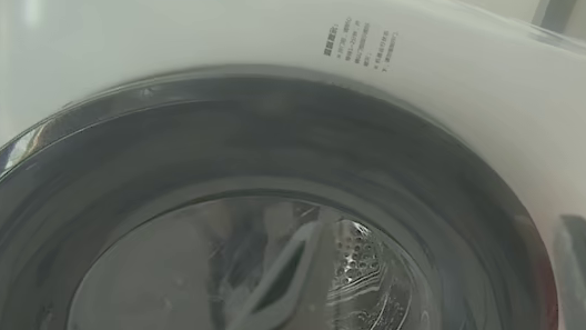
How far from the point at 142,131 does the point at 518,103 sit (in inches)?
9.52

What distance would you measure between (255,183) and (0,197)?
0.491ft

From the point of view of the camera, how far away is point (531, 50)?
0.35 m

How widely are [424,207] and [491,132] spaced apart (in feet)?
0.24

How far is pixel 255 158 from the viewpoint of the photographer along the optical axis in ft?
1.17

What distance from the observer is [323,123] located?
33.5 cm

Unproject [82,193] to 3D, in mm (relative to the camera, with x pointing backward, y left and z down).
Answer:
(-387, 128, 19)

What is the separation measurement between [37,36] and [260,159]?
14.3 centimetres

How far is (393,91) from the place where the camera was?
361mm

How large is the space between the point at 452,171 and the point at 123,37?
0.690ft

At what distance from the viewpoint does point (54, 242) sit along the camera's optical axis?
0.40 m

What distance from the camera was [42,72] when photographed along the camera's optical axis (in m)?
0.37

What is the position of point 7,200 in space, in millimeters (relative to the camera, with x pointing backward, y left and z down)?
(-382, 168, 22)

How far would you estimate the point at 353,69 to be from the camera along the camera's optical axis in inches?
14.05

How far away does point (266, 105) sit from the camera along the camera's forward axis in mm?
332

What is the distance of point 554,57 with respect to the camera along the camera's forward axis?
0.35 metres

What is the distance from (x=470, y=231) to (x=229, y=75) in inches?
7.25

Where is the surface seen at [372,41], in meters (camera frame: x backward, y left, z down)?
(-0.350, -0.050, -0.079)
